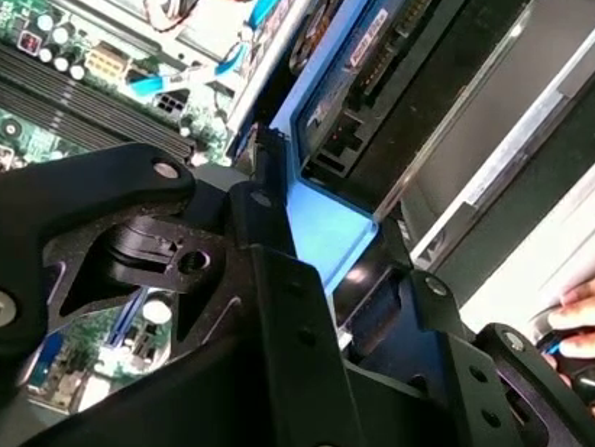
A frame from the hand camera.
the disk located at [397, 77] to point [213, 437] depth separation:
6.7 cm.
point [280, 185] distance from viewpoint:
12.7 cm.
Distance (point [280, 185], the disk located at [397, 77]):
3.8 cm.
